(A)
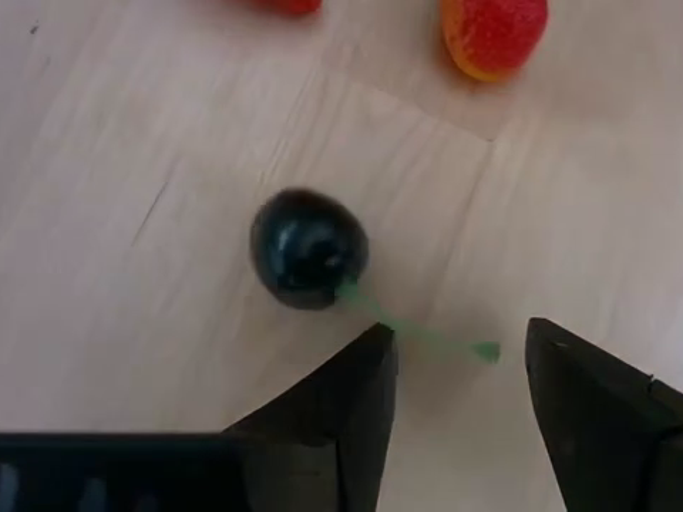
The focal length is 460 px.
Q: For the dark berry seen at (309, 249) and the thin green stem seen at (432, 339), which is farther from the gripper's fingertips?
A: the dark berry
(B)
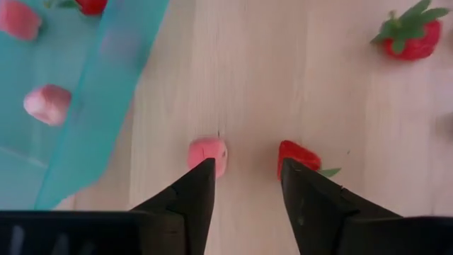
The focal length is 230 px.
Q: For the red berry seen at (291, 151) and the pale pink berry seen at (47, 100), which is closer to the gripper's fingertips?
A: the red berry
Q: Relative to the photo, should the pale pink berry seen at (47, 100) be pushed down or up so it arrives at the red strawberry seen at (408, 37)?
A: up
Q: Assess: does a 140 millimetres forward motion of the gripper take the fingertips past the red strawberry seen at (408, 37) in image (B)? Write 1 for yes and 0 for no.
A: 1
